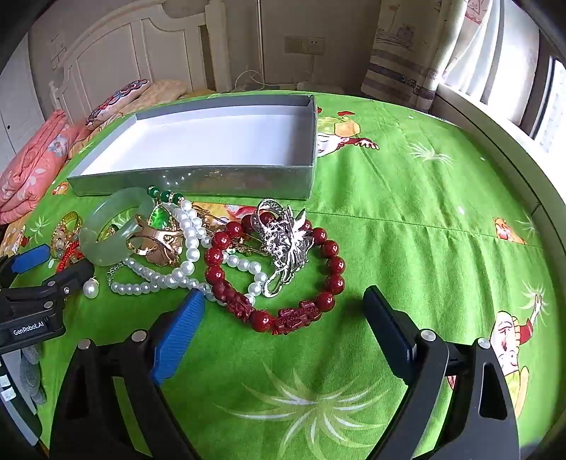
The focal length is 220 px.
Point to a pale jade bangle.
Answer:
(99, 244)

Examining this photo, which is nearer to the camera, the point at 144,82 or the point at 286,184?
the point at 286,184

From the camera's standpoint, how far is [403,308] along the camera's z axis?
0.365 feet

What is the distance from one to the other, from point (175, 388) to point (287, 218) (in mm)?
122

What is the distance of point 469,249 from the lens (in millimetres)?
131

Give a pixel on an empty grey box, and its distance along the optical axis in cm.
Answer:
(198, 182), 15.9 cm

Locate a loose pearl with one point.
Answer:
(91,288)

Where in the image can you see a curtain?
(403, 53)

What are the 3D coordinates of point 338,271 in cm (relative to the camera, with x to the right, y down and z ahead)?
(3.1, 2.2, 12.2)

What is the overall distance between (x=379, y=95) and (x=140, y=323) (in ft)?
2.664

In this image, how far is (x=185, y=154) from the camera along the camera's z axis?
0.692 feet

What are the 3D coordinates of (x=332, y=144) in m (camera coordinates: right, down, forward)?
(0.052, -0.096, 0.217)

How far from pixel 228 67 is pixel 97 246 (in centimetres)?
104.5

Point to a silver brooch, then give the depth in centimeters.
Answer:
[283,241], 13.0 centimeters

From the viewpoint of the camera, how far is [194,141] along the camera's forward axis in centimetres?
22.8

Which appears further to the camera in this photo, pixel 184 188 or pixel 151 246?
pixel 184 188

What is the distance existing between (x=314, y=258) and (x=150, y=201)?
12.5cm

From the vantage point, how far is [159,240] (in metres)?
0.111

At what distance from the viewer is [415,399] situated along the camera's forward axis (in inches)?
1.56

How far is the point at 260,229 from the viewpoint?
12.7cm

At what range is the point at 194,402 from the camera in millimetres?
82

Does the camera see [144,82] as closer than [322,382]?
No

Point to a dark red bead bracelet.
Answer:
(333, 280)
